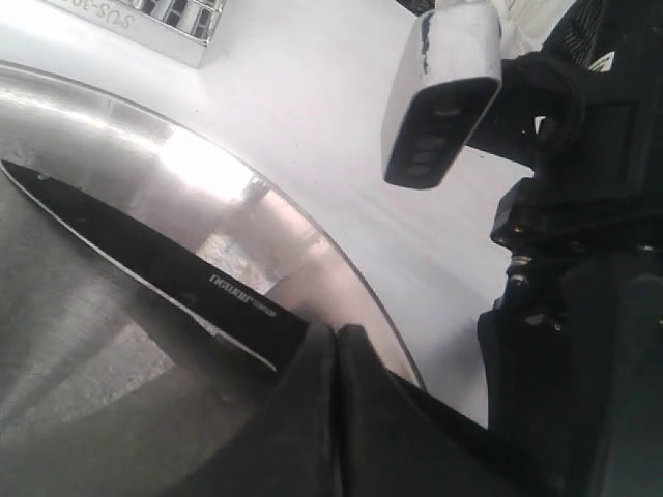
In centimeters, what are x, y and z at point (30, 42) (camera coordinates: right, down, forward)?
(-12.6, -7.7, 21.6)

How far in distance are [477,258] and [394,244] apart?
57 mm

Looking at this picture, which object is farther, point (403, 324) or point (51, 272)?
point (403, 324)

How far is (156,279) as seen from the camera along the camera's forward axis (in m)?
0.15

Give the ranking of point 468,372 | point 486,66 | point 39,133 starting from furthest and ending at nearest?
point 468,372 → point 39,133 → point 486,66

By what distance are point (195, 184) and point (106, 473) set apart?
0.326 ft

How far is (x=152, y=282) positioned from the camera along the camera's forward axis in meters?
0.15

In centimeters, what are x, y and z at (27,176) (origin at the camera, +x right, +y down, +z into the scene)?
(-9.6, -1.6, 16.3)

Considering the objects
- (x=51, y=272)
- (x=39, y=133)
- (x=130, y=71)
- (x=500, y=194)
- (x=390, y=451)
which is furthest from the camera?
(x=500, y=194)

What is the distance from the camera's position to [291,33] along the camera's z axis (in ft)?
1.18

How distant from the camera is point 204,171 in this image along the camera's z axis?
0.19m

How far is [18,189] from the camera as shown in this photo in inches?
6.34

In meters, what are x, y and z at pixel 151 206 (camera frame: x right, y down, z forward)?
(-0.063, -0.007, 0.181)

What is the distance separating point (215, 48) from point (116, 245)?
17.6cm

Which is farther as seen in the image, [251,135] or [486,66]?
[251,135]

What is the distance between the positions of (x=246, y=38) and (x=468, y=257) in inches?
7.48

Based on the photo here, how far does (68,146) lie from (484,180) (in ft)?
0.86

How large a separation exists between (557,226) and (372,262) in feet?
0.31

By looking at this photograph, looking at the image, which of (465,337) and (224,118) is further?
(224,118)

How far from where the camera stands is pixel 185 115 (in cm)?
23.6

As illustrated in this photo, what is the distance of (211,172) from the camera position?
192 mm

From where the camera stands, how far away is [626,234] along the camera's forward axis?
13.0cm

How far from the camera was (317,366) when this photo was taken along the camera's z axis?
9.4cm
